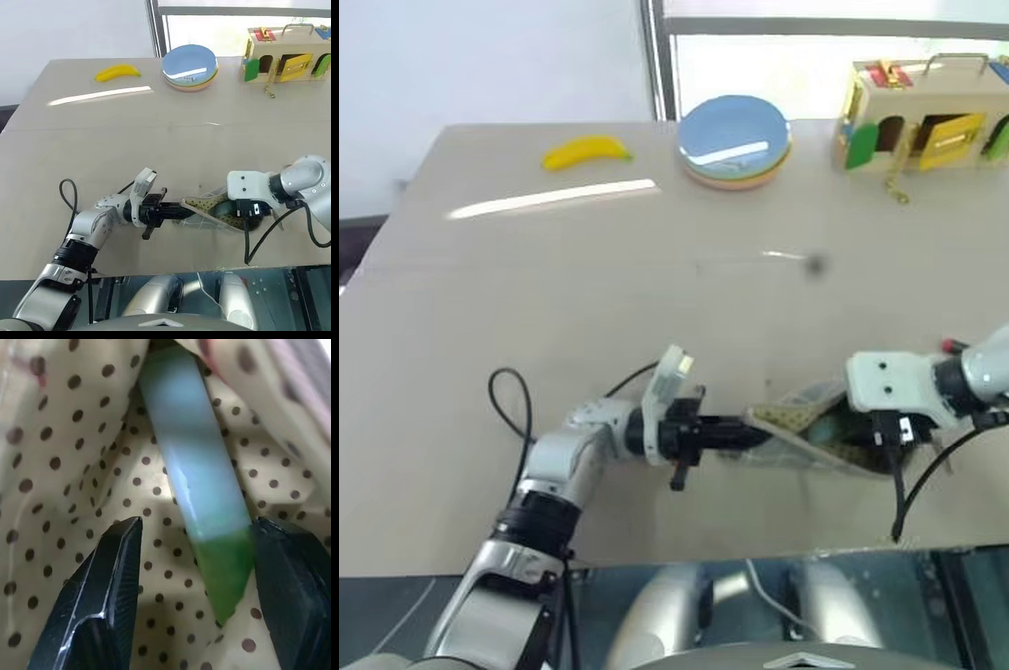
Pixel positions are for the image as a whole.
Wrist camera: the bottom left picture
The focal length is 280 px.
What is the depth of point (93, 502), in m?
0.12
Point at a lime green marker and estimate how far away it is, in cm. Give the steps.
Pixel: (191, 472)
Edges: (174, 493), (235, 473)
Size in pixels = √((235 - 174)² + (493 - 473)²) = 64 px
Actual size ≈ 2.4 cm
Depth = focal length · actual size / size in pixels = 280 · 2.4 / 64 = 10.5 cm
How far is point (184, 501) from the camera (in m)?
0.11
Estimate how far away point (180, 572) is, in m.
0.12
